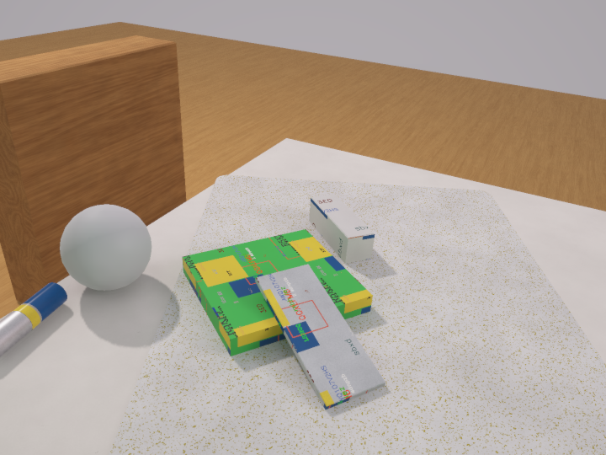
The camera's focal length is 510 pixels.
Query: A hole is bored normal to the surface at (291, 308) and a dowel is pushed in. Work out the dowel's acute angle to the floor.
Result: about 77°
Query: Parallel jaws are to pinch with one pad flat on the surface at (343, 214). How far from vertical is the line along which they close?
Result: about 0°
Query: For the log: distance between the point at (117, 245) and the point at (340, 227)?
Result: about 190 mm
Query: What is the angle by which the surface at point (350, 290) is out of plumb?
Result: about 90°
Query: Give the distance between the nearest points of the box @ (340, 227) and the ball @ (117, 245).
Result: about 160 mm
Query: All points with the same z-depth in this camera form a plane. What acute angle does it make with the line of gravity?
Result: about 30°
